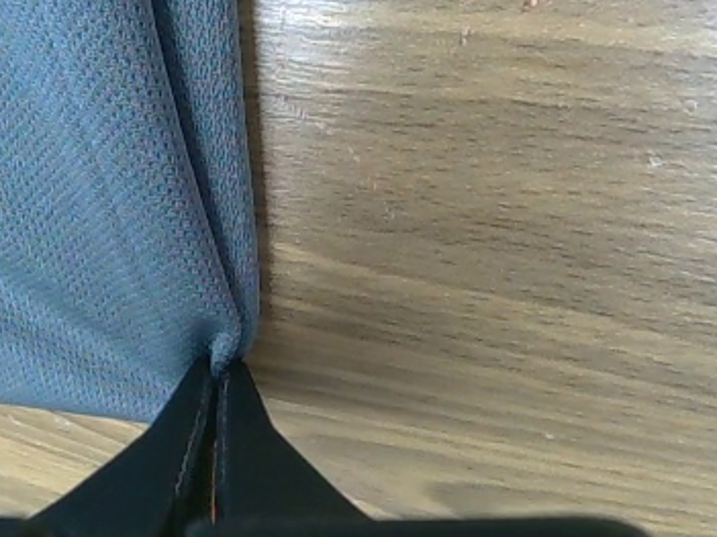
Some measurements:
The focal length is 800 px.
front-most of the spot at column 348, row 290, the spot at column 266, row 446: the spot at column 266, row 446
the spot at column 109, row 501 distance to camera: 3.2 inches
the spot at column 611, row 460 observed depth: 5.4 inches
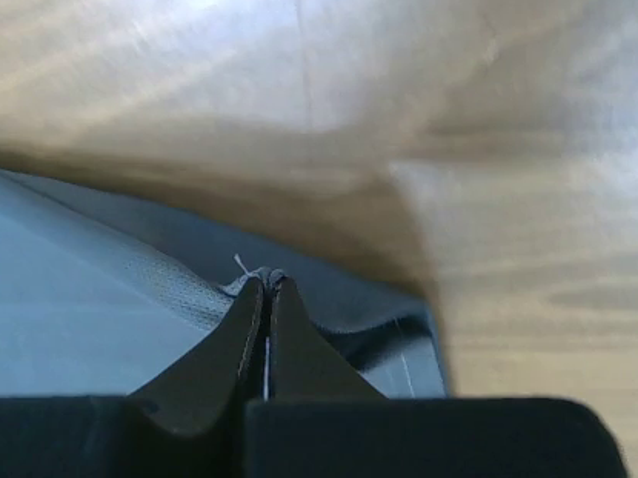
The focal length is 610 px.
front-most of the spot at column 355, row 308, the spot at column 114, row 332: the spot at column 355, row 308
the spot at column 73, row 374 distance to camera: 10.9 inches
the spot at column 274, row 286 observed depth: 5.5 inches
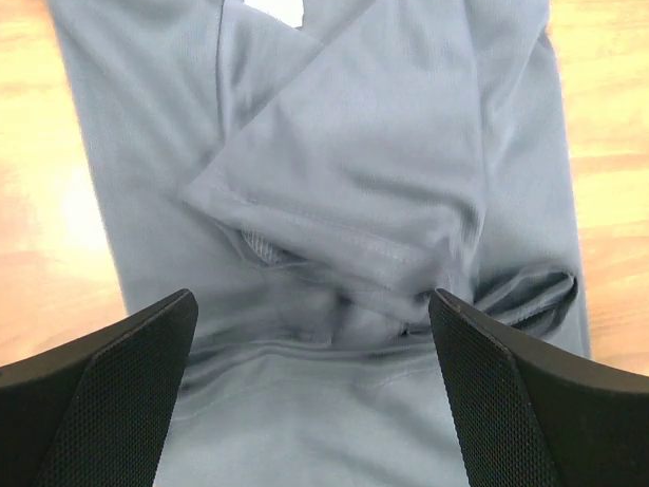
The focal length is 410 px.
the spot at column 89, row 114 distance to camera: 7.1 inches
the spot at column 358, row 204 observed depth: 8.1 inches
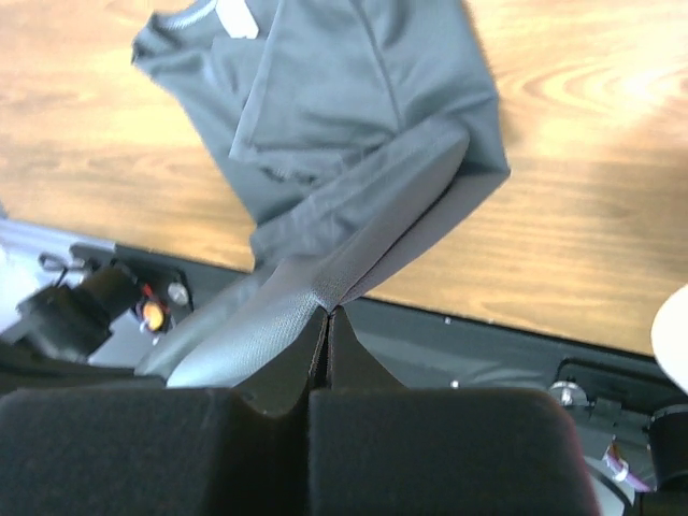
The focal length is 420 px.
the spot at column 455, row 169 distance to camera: 10.5 inches
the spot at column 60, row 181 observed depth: 19.8 inches
